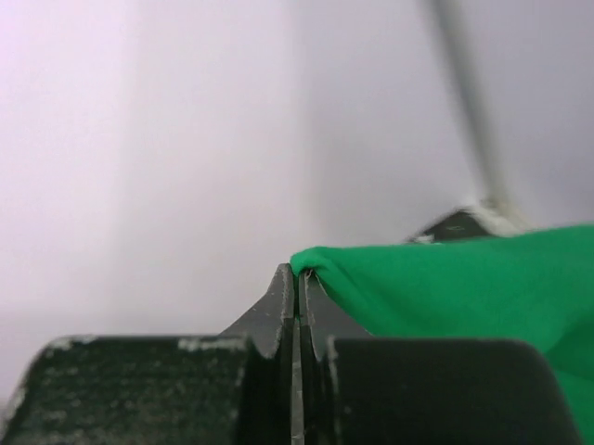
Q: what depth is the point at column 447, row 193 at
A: 78.5 cm.
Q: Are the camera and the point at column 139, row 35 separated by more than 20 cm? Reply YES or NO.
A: YES.
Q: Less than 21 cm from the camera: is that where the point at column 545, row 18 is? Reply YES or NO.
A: NO.
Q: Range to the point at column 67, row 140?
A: 51.4 cm.
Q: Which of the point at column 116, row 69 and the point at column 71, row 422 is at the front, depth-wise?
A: The point at column 71, row 422.
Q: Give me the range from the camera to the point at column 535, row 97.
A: 47.2 cm.
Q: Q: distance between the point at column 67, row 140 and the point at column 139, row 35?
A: 18.6 cm.
